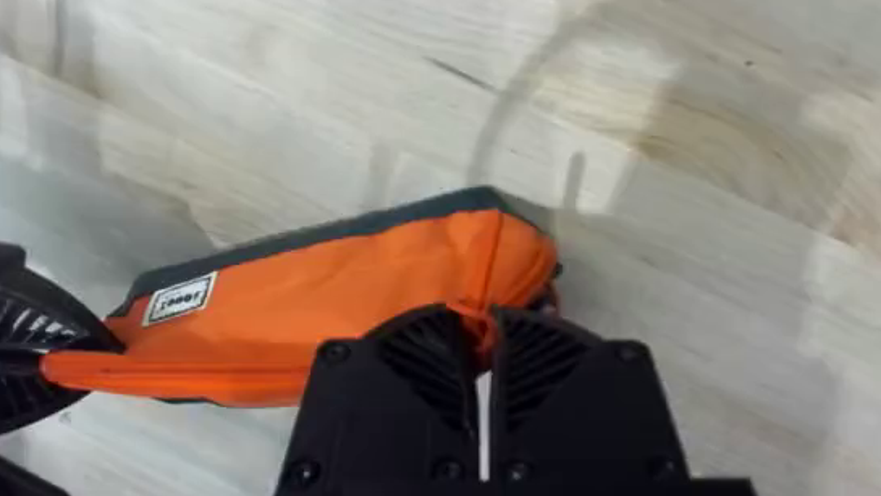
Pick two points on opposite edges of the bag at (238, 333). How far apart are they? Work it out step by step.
Real span ≈ 21.6 cm
Opposite edges: (60, 384), (553, 244)
Span in pixels = √((553 - 60)² + (384 - 244)²) = 512 px
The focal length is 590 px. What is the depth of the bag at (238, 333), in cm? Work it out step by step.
Distance from the camera = focal length × real span / span in pixels = 590 × 21.6 / 512 = 24.9 cm
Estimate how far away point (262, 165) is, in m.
0.313
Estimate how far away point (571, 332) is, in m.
0.173
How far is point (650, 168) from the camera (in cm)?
27.1
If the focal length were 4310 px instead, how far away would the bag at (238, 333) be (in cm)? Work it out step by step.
Distance from the camera = focal length × real span / span in pixels = 4310 × 21.6 / 512 = 181.8 cm
